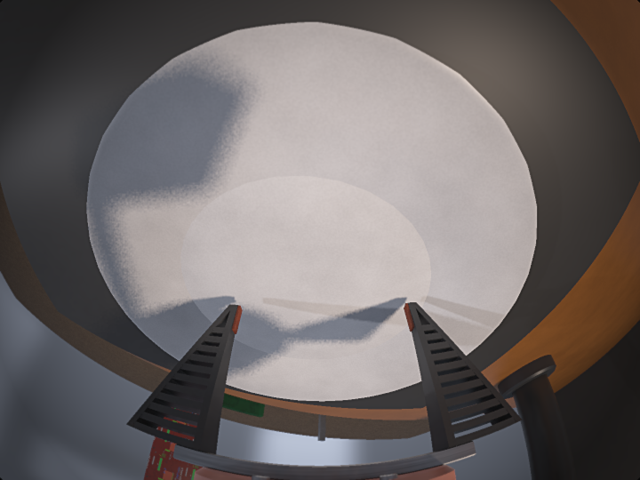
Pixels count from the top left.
Is the spot at column 400, row 204 to the gripper's left or to its right? Answer in JSON.
Answer: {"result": "right"}
Tell me the along-axis distance from the gripper's tips to the plate located at column 311, row 207. (Unit: centimeters) Answer in JSON.
Answer: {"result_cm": 0.8}
What's the sideways correction so the jaws line up with the plate located at column 311, row 207? (Unit: centimeters) Answer in JSON. Count left as positive.
Answer: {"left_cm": 0.4}
Distance from the end of the fingers to the spot at column 404, row 260, please. (Unit: centimeters) Answer in JSON.
Answer: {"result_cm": 4.4}
How far away from the viewer does the spot at column 289, row 156 sit? (Unit: centimeters) Answer in JSON.
Answer: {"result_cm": 7.7}
